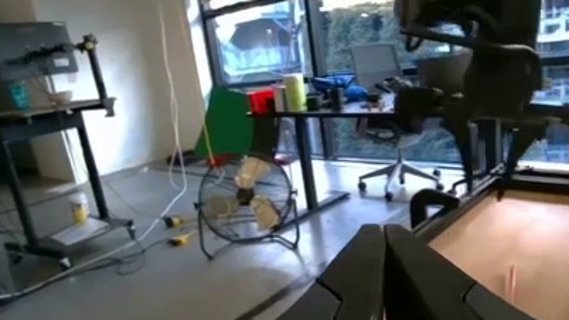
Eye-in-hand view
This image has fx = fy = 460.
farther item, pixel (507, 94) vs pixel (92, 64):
pixel (92, 64)
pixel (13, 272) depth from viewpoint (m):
3.20
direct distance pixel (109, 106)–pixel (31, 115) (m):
0.47
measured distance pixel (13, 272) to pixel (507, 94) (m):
3.52
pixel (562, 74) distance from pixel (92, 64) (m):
3.27
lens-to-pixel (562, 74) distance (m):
2.99
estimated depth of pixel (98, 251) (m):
3.32
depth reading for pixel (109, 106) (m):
3.37
